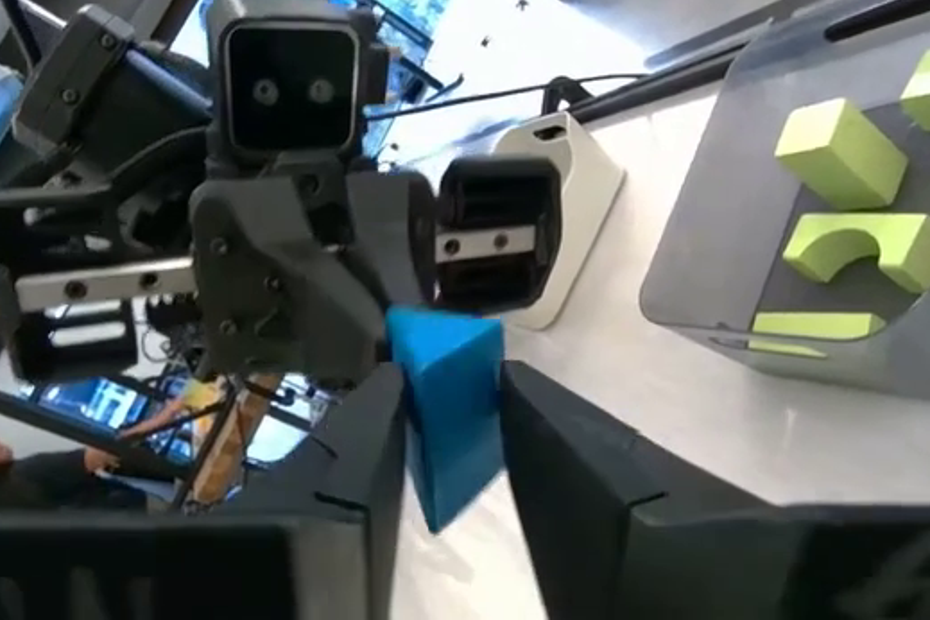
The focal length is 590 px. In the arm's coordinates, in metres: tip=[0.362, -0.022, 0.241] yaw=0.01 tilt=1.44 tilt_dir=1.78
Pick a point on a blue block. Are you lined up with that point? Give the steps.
Blue block: at (447, 344)
Spot straight below the gripper: (467, 397)
Gap right in the image ≈ 0.008 m (as if seen from straight overhead; perspective puts the point's pixel left of the landing spot)
Gap up in the image ≈ -0.001 m
Image right, in the arm's axes = (cos(yaw), sin(yaw)) = (cos(0.01), sin(0.01)) = (1.000, 0.010)
Image up, in the arm's axes = (-sin(yaw), cos(yaw)) = (-0.010, 1.000)
Move = gap right × image right + gap up × image up = 0.008 × (1.000, 0.010) + (-0.001) × (-0.010, 1.000) = (0.008, -0.001) m
New position = tip + move = (0.362, -0.022) + (0.008, -0.001) = (0.370, -0.023) m
Length of the move = √(0.008² + (-0.001)²) = 0.008 m
Lined up (within 0.02 m)? 0.008 < 0.02, so yes
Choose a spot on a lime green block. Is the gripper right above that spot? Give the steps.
Lime green block: at (837, 153)
Spot straight below the gripper: (467, 397)
Gap right in the image ≈ 0.089 m
Gap up in the image ≈ 0.201 m
Image right, in the arm's axes = (cos(yaw), sin(yaw)) = (cos(0.01), sin(0.01)) = (1.000, 0.010)
Image up, in the arm's axes = (-sin(yaw), cos(yaw)) = (-0.010, 1.000)
Move = gap right × image right + gap up × image up = 0.089 × (1.000, 0.010) + 0.201 × (-0.010, 1.000) = (0.087, 0.202) m
New position = tip + move = (0.362, -0.022) + (0.087, 0.202) = (0.449, 0.180) m
Length of the move = √(0.087² + 0.202²) = 0.220 m
Lined up (within 0.02 m)? 0.220 ≥ 0.02, so no
